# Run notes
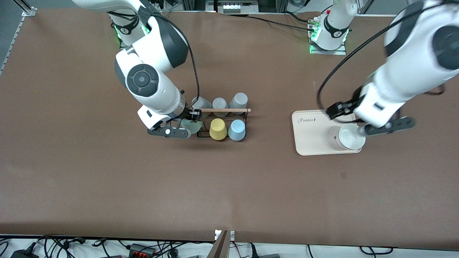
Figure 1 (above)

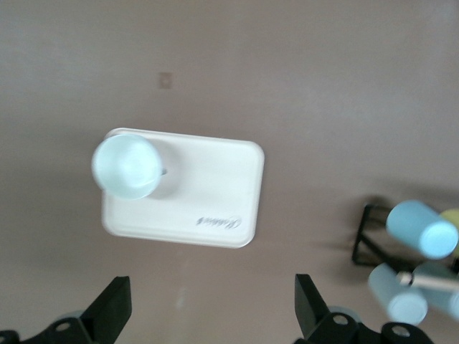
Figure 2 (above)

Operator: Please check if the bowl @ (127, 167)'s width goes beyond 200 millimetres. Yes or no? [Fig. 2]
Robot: No.
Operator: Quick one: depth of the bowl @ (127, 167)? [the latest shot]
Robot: The camera is 532 millimetres from the bowl @ (127, 167).
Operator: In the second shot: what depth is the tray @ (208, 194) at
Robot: Close to 559 millimetres.
